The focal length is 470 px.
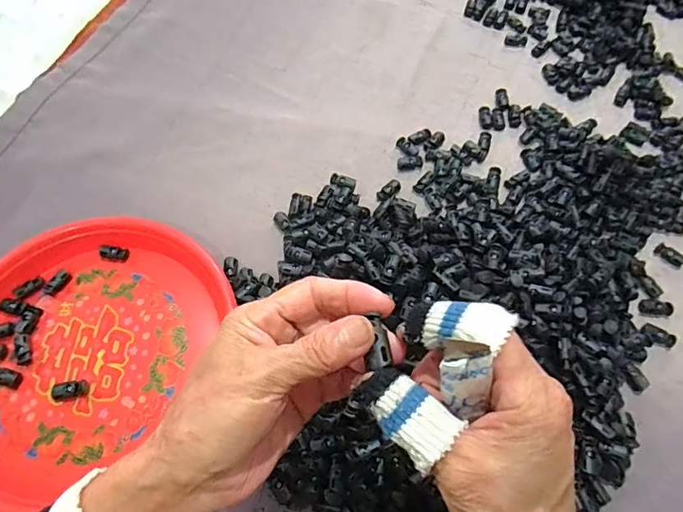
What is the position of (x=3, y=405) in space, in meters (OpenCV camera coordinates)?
(-0.296, 0.131, 0.401)

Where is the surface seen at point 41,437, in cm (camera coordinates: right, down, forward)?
(-25.4, 15.4, 38.9)

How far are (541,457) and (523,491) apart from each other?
1.5cm

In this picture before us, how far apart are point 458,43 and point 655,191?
0.29 metres

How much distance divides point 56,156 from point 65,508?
418 mm

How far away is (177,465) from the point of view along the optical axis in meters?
0.20

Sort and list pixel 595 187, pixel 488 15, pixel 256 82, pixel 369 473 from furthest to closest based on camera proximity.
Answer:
pixel 488 15
pixel 256 82
pixel 595 187
pixel 369 473

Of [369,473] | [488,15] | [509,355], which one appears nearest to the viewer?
[509,355]

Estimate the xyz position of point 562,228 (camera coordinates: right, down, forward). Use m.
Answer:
(0.217, -0.027, 0.469)

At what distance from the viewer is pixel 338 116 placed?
556 mm

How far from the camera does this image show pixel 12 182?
0.50m

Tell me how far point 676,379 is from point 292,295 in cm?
38.6

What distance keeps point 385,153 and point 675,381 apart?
13.86 inches

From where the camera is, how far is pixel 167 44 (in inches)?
23.04

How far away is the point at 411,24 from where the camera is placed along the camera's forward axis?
623mm

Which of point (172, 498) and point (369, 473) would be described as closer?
point (172, 498)

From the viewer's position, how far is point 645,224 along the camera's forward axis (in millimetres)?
487

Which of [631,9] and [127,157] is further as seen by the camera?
[631,9]

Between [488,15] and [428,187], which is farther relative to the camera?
[488,15]

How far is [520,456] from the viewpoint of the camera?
18.4cm

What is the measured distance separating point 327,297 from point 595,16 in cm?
61.7

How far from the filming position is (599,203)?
1.592 ft

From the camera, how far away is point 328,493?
35.9 cm
